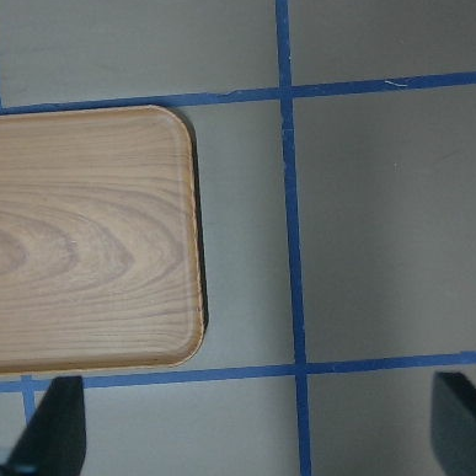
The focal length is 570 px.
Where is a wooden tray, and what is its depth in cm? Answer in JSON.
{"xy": [25, 242], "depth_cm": 49.3}
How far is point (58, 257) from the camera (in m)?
0.49
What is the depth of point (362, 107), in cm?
47.5
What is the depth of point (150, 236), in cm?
49.0
